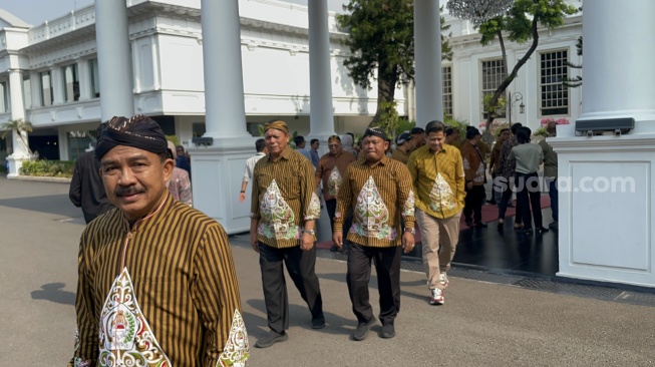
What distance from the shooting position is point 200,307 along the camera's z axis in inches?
81.8

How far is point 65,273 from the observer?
8367mm

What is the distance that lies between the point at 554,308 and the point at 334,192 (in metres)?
3.64

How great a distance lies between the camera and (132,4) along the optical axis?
25625 mm

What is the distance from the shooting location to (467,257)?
322 inches

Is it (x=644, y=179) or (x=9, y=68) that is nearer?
(x=644, y=179)

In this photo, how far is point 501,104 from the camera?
105 ft

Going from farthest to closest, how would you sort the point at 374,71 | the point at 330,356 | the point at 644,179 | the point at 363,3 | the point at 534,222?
the point at 374,71 → the point at 363,3 → the point at 534,222 → the point at 644,179 → the point at 330,356

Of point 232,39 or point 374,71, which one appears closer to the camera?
point 232,39

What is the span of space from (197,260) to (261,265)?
10.6ft

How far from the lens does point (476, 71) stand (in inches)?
1409

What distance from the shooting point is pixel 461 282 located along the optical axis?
22.4 ft

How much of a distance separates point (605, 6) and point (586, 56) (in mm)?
545

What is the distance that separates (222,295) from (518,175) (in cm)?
838

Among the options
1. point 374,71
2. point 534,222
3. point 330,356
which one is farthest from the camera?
point 374,71

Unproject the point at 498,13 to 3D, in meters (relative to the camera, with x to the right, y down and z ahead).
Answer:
(3.84, -3.83, 13.20)

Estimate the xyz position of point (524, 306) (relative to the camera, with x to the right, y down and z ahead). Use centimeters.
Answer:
(193, 121, 576)

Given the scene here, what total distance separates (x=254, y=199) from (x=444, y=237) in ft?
7.17

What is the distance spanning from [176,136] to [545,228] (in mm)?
20439

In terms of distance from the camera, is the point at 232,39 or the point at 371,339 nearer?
the point at 371,339

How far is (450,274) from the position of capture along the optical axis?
23.8ft

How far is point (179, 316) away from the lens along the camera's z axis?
207 cm

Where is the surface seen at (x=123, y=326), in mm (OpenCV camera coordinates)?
(-714, 501, 2055)
